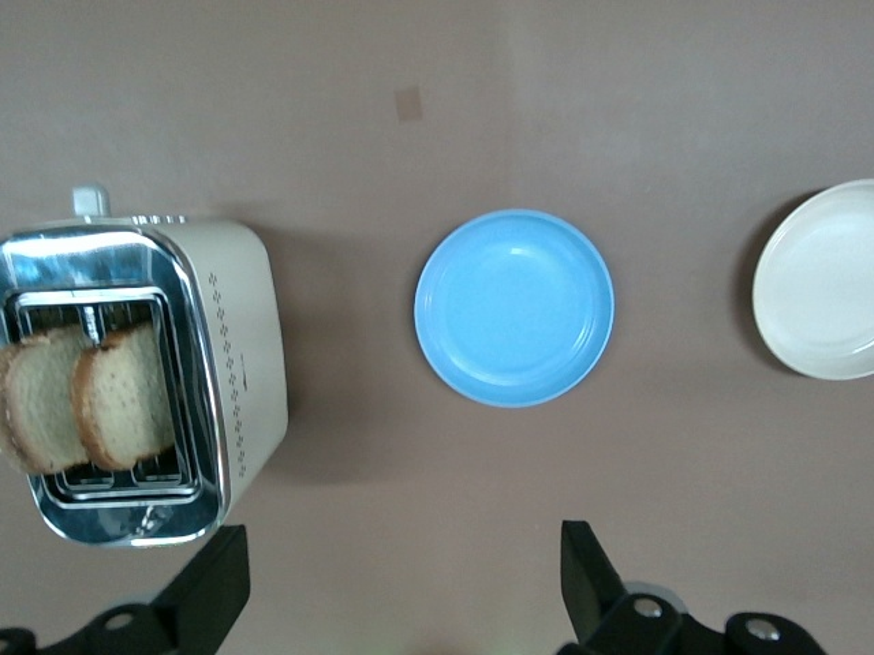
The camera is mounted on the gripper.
(1) Which vertical rule-of-thirds line is the toaster nearer to: left or right?
Solution: Left.
(2) Should the camera pan left to bring the toaster to the centre of the shot?
Solution: Yes.
